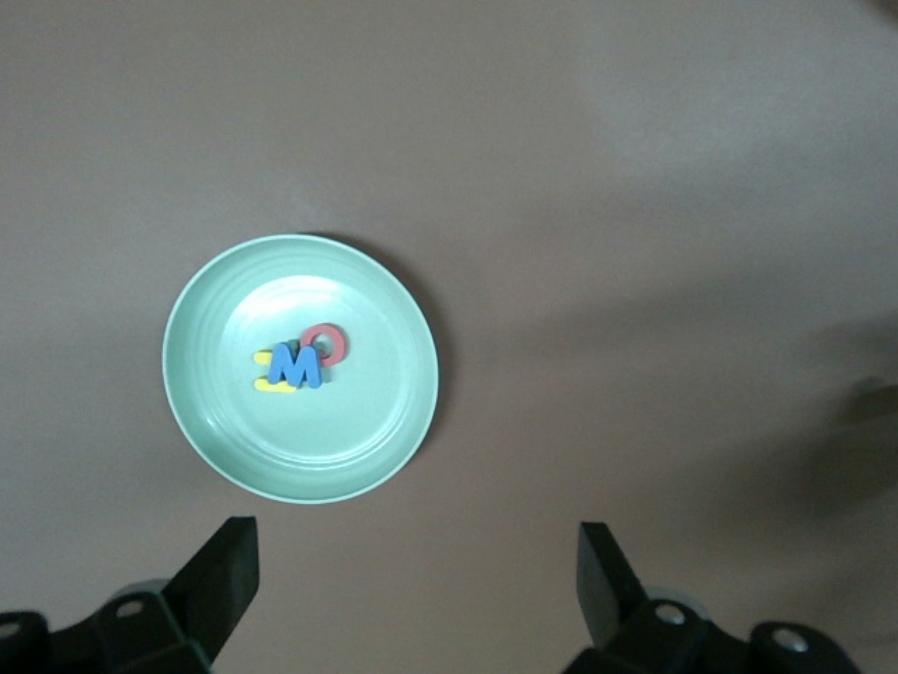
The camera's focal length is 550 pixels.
**Straight-line distance, the green plate near (300, 443) to the blue letter near (285, 368)?**
2.5 inches.

**I'd like to know the width of the green plate.**
7.8 inches.

